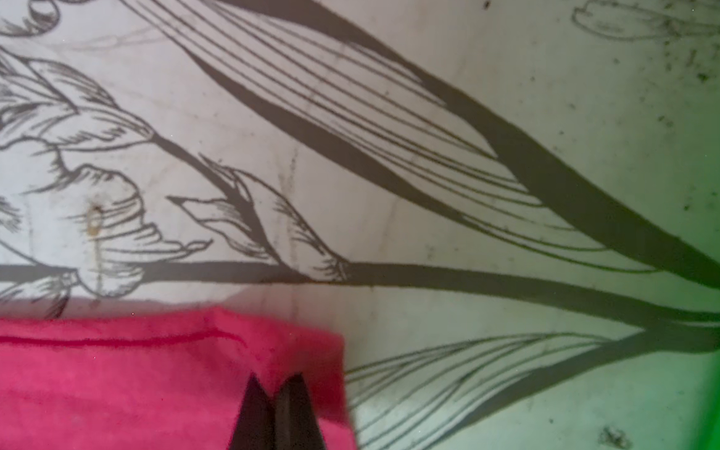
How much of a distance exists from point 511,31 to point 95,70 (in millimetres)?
89

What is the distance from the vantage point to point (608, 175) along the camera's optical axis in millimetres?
105

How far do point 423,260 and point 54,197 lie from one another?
0.083m

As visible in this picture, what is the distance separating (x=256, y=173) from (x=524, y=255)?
64mm

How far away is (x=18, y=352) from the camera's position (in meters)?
0.084

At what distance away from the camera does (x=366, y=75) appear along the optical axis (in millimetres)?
88

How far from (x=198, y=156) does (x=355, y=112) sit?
1.38 inches

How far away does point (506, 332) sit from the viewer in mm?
110

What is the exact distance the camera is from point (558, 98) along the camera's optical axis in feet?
0.321

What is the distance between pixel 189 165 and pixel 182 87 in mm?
16

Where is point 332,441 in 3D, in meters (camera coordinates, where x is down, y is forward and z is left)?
(0.047, 0.107, 0.008)

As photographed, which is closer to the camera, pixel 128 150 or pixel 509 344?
pixel 128 150

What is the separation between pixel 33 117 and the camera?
75 mm

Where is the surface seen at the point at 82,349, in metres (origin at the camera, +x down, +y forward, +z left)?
(0.026, 0.086, 0.061)

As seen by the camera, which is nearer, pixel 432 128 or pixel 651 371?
pixel 432 128

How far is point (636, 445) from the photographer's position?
12.5 centimetres

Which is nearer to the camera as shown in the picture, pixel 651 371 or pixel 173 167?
pixel 173 167

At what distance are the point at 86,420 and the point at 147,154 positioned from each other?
59mm

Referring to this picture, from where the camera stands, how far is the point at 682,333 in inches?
4.70

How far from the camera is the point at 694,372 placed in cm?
12.3

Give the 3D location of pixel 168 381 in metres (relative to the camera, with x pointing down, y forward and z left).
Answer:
(0.033, 0.093, 0.044)
